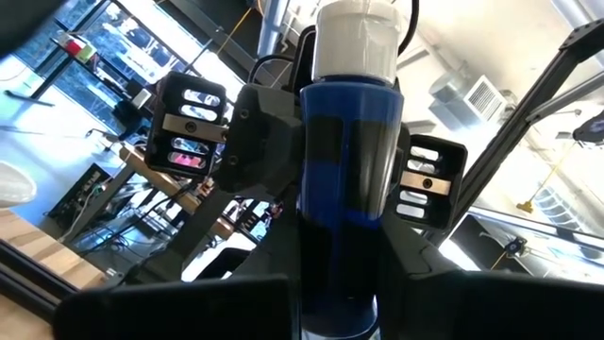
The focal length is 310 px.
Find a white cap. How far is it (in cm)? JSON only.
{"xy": [357, 23], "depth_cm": 8.3}
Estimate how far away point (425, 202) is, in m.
0.197
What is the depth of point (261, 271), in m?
0.067
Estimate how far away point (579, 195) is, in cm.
300.0
